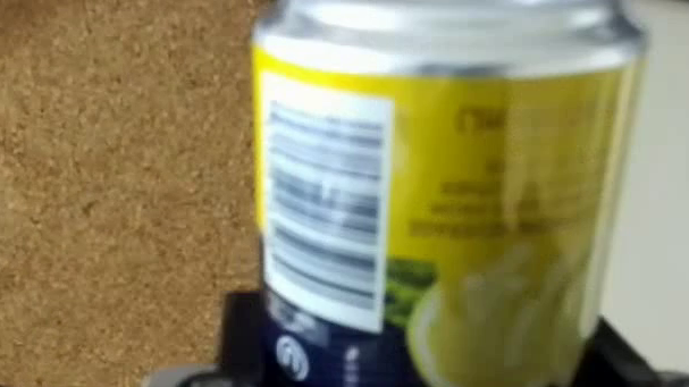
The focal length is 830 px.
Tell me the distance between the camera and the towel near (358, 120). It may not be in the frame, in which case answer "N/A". N/A
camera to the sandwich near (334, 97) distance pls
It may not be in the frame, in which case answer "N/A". N/A
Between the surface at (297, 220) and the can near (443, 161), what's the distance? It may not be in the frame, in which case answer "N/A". 0.9 inches or so.
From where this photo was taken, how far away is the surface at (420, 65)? Roughly 4.2 inches.
